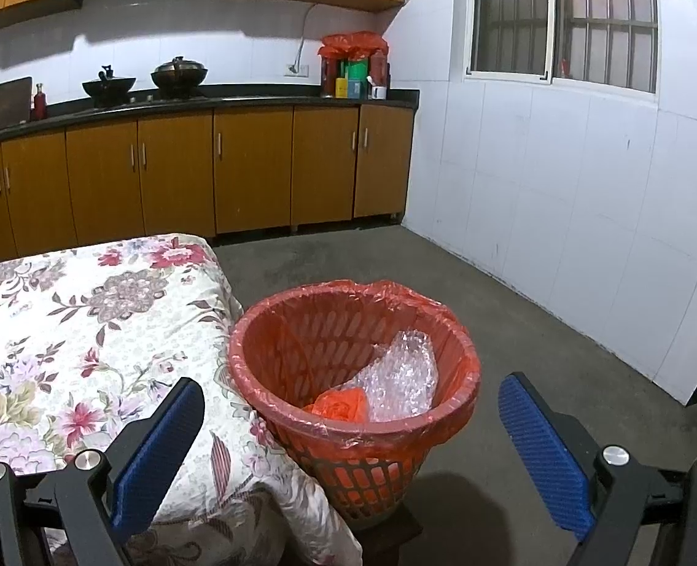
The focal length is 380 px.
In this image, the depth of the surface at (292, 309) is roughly 50.0 centimetres.
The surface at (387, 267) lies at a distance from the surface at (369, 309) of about 129.3 centimetres.
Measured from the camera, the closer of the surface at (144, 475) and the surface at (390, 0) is the surface at (144, 475).
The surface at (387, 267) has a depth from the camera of 181.3 centimetres.
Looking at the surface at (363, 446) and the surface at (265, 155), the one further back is the surface at (265, 155).
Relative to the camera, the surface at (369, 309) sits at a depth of 53.4 centimetres.
